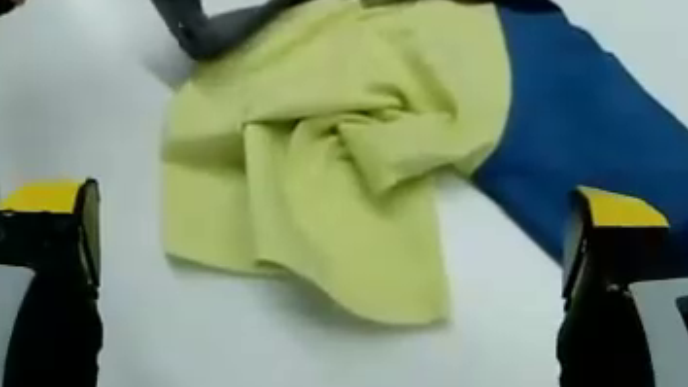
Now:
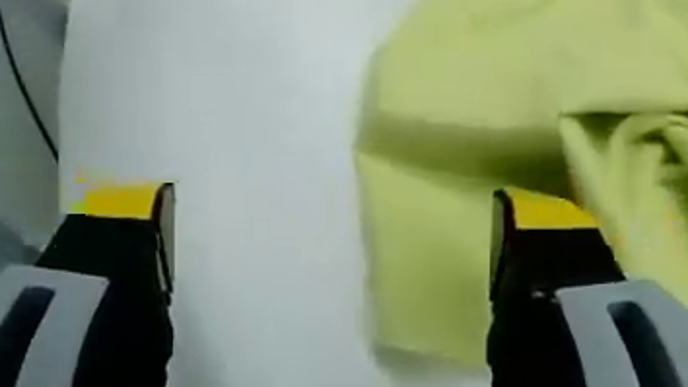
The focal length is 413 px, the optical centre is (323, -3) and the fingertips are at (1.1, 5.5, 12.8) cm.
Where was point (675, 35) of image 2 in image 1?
[376, 56]
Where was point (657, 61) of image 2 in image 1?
[349, 77]
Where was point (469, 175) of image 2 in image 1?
[217, 166]
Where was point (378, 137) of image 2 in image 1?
[169, 149]
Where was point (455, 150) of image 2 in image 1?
[207, 153]
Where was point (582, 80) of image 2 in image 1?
[277, 99]
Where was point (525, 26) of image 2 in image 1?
[267, 70]
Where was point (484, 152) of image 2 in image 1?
[223, 152]
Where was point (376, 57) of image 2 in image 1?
[169, 103]
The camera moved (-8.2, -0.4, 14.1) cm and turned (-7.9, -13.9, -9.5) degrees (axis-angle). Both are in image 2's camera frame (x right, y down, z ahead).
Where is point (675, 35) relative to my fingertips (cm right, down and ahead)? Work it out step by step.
In image 1: (376, 56)
Lens distortion: too large to triangulate
Estimated depth ~ 16.2 cm
Right of the camera ~ 18.9 cm
Down from the camera ~ 2.1 cm
Offset = (right, down, depth) - fingertips = (18.9, 2.1, 16.2) - (1.1, 5.5, 12.8) = (17.8, -3.4, 3.4) cm
Would closing now pinch that exact spot? no
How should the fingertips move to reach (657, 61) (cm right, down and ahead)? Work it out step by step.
In image 1: (349, 77)
Lens distortion: too large to triangulate
Estimated depth ~ 14.2 cm
Right of the camera ~ 15.3 cm
Down from the camera ~ 2.9 cm
Offset = (right, down, depth) - fingertips = (15.3, 2.9, 14.2) - (1.1, 5.5, 12.8) = (14.2, -2.6, 1.4) cm
Would closing now pinch that exact spot? no
